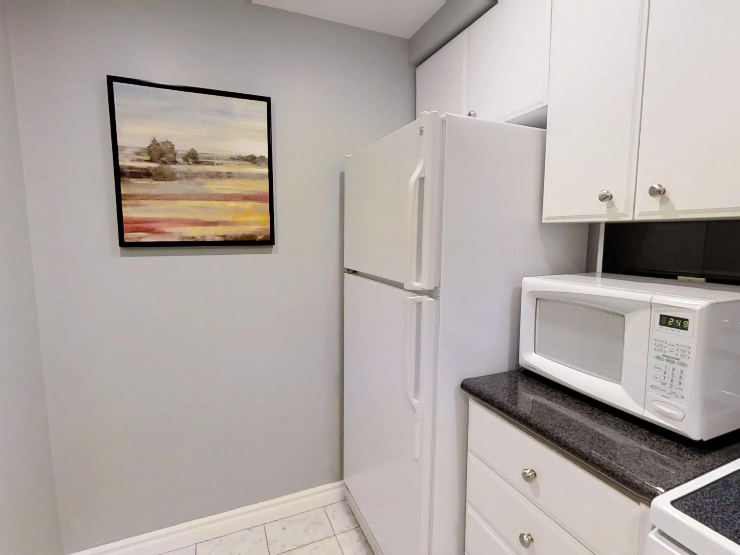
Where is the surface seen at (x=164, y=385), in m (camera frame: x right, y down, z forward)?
(-0.93, 0.49, 1.79)

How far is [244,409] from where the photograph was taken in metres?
1.93

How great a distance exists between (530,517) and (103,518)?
1818 millimetres

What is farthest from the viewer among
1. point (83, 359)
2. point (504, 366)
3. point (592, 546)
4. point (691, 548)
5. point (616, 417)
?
point (83, 359)

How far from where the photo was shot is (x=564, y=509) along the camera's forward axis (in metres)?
0.94

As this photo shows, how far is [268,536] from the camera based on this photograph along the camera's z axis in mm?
1919

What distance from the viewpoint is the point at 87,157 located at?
62.1 inches

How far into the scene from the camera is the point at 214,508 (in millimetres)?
1938

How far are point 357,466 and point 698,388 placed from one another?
57.4 inches

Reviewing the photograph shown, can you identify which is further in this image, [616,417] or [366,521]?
[366,521]

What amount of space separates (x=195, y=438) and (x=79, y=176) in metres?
1.25

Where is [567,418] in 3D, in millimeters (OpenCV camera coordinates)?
(522, 374, 1040)

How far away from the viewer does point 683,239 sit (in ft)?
4.17

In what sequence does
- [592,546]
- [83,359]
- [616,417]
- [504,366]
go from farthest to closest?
1. [83,359]
2. [504,366]
3. [616,417]
4. [592,546]

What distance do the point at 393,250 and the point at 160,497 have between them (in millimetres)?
1610

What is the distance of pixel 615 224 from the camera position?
146 cm

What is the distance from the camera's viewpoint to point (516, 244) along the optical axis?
4.43 ft

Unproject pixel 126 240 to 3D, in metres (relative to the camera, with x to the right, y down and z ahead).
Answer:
(-1.02, -0.15, 1.64)

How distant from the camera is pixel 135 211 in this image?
1639mm

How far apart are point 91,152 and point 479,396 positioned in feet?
5.71

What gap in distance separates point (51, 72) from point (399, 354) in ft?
5.55

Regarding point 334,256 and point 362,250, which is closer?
point 362,250

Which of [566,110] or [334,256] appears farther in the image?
[334,256]
